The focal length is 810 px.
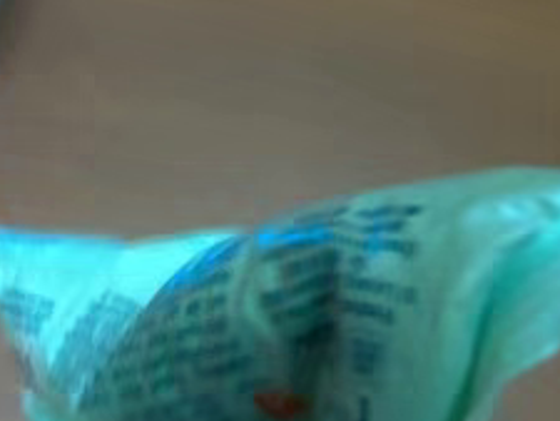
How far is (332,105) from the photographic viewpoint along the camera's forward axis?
0.441 m

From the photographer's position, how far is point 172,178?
420 millimetres

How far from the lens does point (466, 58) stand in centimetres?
45.9

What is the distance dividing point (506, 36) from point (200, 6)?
177 mm

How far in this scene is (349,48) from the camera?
17.85 inches

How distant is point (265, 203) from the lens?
1.378 ft

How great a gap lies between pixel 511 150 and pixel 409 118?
6.1 centimetres

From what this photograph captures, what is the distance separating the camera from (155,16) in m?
0.448

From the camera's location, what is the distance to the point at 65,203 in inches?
16.19

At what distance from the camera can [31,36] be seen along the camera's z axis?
437mm

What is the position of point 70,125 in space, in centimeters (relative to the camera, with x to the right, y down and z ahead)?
(-10.2, -4.3, 42.4)

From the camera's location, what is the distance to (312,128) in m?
0.436

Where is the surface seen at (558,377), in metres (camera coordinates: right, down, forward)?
(0.145, 0.087, 0.404)

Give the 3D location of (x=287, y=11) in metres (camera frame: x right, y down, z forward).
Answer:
(0.006, -0.112, 0.457)
